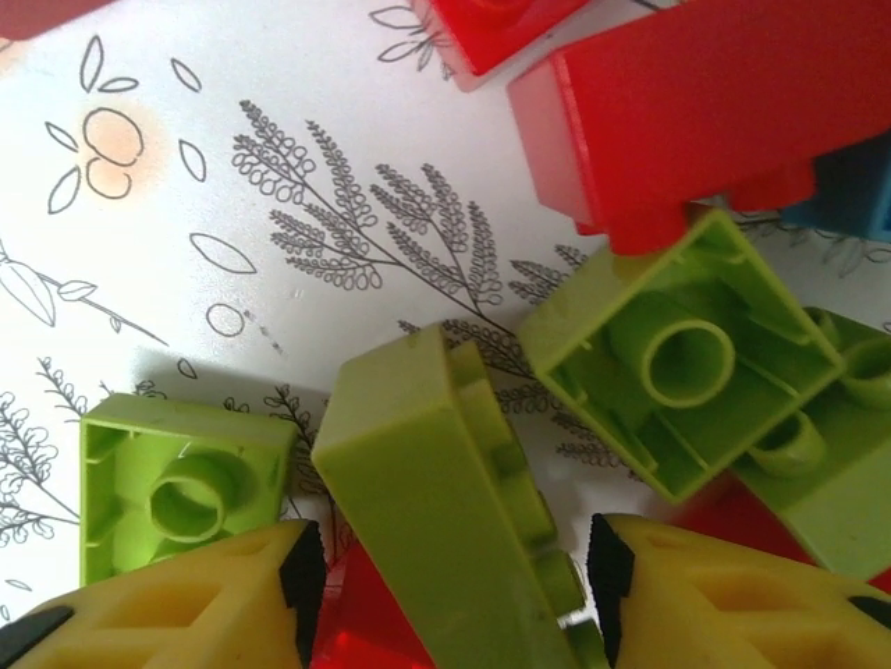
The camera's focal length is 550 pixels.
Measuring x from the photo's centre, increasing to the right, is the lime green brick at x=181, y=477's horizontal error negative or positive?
negative
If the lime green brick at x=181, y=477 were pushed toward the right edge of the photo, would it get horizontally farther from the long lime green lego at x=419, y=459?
no
